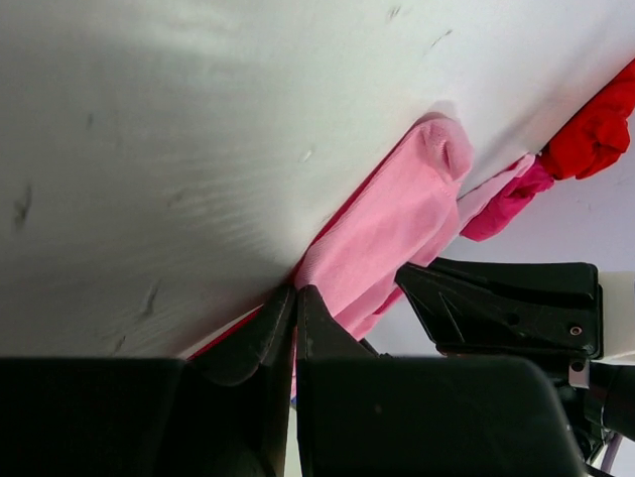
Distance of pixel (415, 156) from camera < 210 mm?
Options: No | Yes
Yes
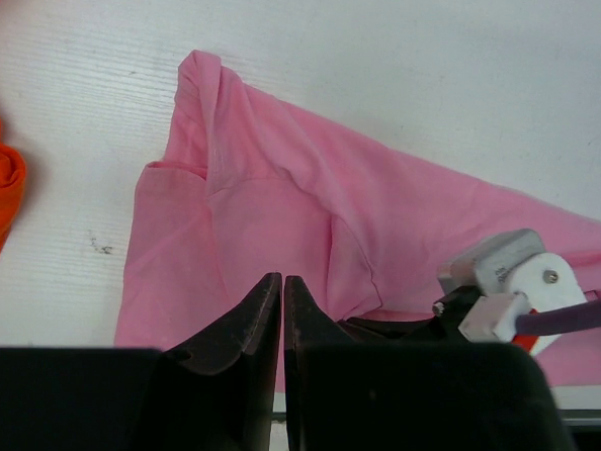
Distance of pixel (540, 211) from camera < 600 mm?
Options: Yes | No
Yes
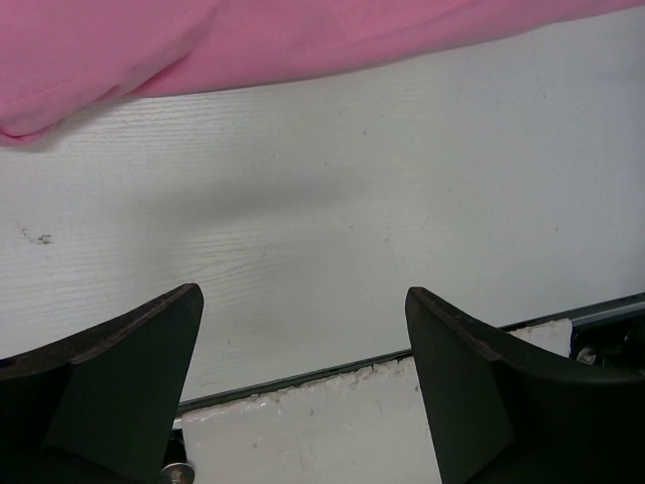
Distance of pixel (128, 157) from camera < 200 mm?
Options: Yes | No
No
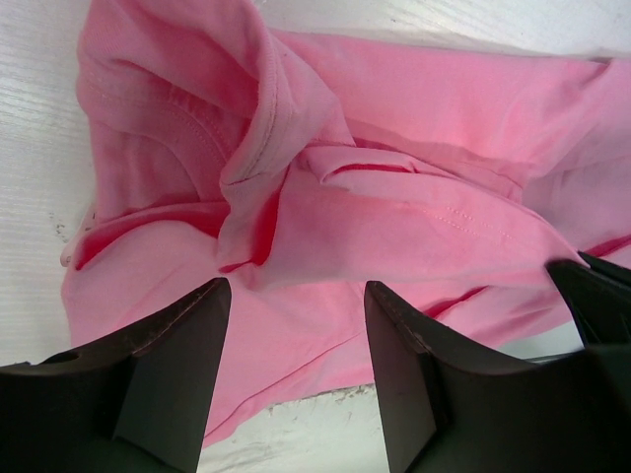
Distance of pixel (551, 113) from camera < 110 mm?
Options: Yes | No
No
